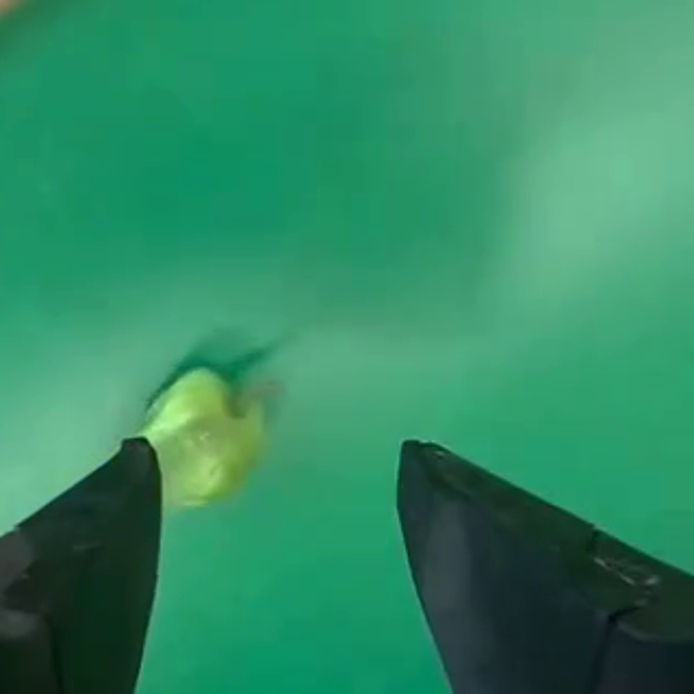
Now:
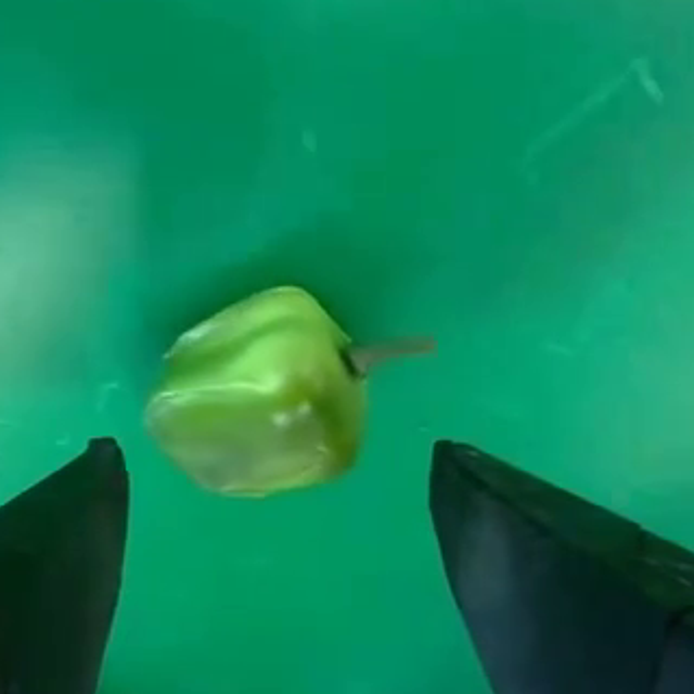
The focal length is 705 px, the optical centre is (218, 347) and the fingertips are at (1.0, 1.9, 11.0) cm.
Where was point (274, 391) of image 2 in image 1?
[182, 428]
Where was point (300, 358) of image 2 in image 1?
[196, 408]
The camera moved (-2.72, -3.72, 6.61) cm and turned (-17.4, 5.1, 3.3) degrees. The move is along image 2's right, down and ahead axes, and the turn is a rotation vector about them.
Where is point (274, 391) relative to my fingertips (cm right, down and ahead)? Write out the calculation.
Match in image 1: (182, 428)
Lens distortion: small
Without the rotation = (182, 428) rotated by (17.4, -5.1, -3.3) degrees = (116, 216)
Parallax in y = 216 - 391 = -175 px
Pixels from centre = 216 - 347 = -131 px
Depth = (focal length · move down - pixels from centre · move ahead) / parallax = (705 · (-3.72) - (-131) · 6.61) / (-175) = (-2622.6 - (-865.91)) / (-175) = -1756.69 / (-175) = 10.0 cm
Right of the camera = (x - centre x) · depth / focal length = (274 - 218) · 10.0 / 705 = 0.8 cm
Down from the camera = (y - centre y) · depth / focal length = (391 - 347) · 10.0 / 705 = 0.6 cm
From the fingertips = (right, down, depth) - fingertips = (0.8, 0.6, 10.0) - (1.0, 1.9, 11.0) = (-0.2, -1.3, -1.0) cm
Between the fingers? maybe
